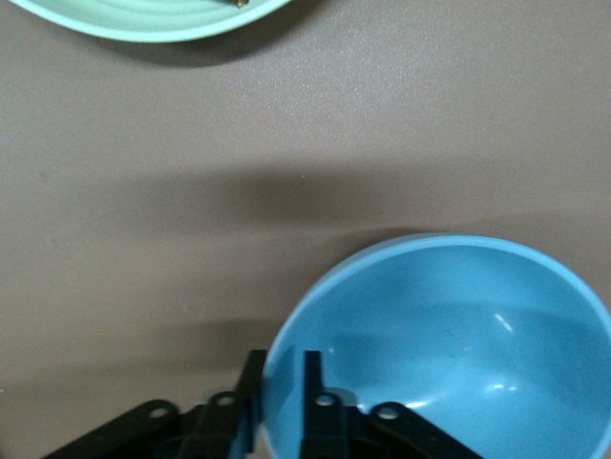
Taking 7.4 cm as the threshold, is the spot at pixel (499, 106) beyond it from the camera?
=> Yes.
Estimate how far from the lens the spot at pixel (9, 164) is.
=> 17.3 cm.
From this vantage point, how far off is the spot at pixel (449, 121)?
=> 16.2 cm.
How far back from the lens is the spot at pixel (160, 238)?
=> 18.0 cm.
